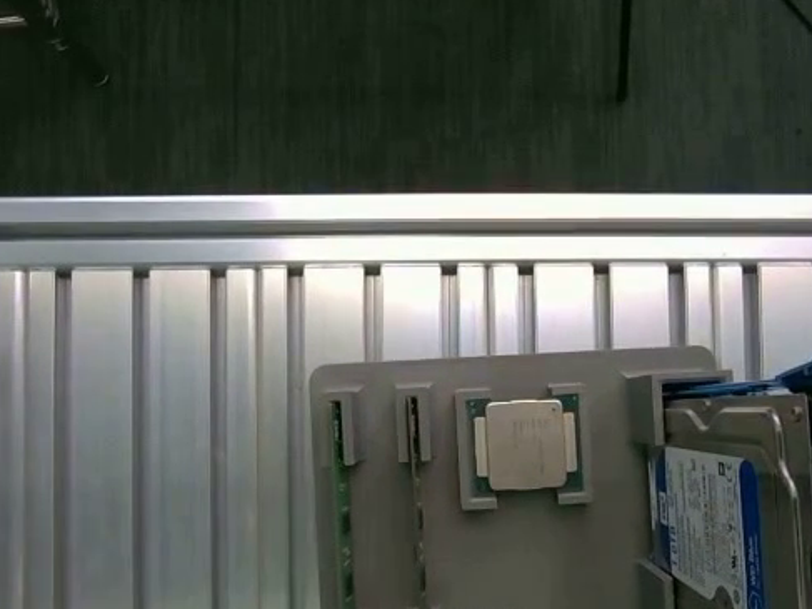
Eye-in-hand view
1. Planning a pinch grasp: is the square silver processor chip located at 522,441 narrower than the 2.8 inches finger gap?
Yes
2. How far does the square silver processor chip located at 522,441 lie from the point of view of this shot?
12.5 inches
